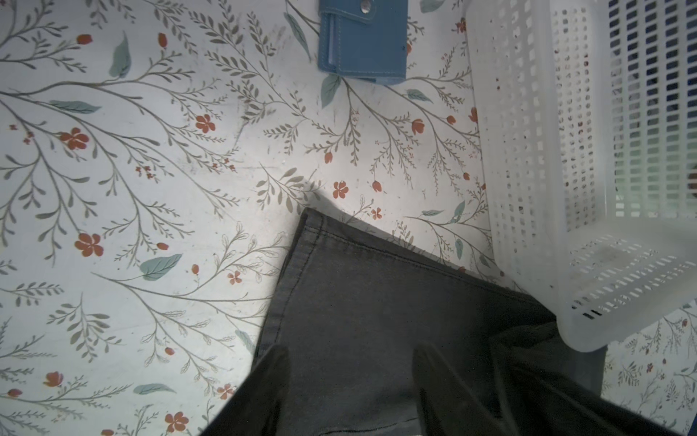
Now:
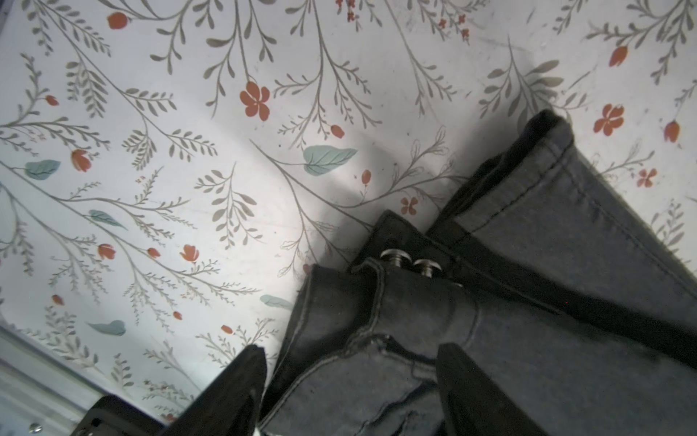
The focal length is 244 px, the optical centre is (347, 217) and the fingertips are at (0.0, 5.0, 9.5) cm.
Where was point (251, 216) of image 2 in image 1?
[107, 328]
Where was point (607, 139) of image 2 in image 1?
[344, 200]
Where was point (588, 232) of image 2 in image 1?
[359, 263]
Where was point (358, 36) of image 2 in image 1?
[158, 186]
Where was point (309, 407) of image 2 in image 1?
out of view
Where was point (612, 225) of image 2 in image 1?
[373, 253]
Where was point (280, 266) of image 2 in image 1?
[144, 357]
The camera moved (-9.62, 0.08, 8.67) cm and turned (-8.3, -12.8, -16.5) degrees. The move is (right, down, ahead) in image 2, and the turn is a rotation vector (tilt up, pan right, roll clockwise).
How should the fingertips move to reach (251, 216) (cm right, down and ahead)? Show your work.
Same point in image 1: (107, 328)
Lens distortion: small
Corrected for the turn = (107, 328) rotated by (8.3, 12.8, 16.5) degrees = (189, 223)
Shift in x = 189 - 251 = -62 px
Pixels from centre = 189 - 347 = -158 px
Depth = (focal length * move right - pixels from centre * move ahead) / shift = (244 * (-9.62) - (-158) * 8.67) / (-62) = (-2347.28 - (-1369.86)) / (-62) = -977.42 / (-62) = 15.8 cm
Right of the camera = (x - centre x) * depth / focal length = (251 - 347) * 15.8 / 244 = -6.2 cm
Down from the camera = (y - centre y) * depth / focal length = (216 - 217) * 15.8 / 244 = -0.1 cm
From the fingertips = (right, down, depth) - fingertips = (-6.2, -0.1, 15.8) - (0.0, 5.0, 9.5) = (-6.2, -5.1, 6.3) cm
Between the fingers? no
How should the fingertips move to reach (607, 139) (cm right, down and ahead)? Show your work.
Same point in image 1: (344, 200)
Lens distortion: small
Corrected for the turn = (344, 200) rotated by (8.3, 12.8, 16.5) degrees = (410, 171)
Shift in x = 410 - 607 = -197 px
Pixels from centre = 410 - 347 = 63 px
Depth = (focal length * move right - pixels from centre * move ahead) / shift = (244 * (-9.62) - 63 * 8.67) / (-197) = (-2347.28 - 546.21) / (-197) = -2893.49 / (-197) = 14.7 cm
Right of the camera ≈ 15.7 cm
Down from the camera ≈ -4.4 cm
From the fingertips = (right, down, depth) - fingertips = (15.7, -4.4, 14.7) - (0.0, 5.0, 9.5) = (15.7, -9.4, 5.2) cm
Between the fingers? no
